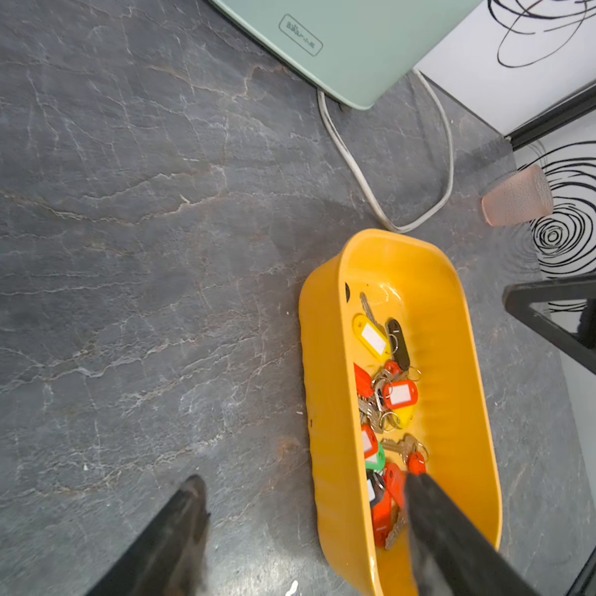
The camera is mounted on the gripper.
[request] If I tell the robot to shift its gripper leftward in the camera frame, will that help it reach the mint toaster near (375, 44)?
[a] no
[b] yes
[reply] a
[request] From the camera's view, which way should the gripper move to get away from the mint toaster near (375, 44): right or left?
[a] right
[b] left
[reply] b
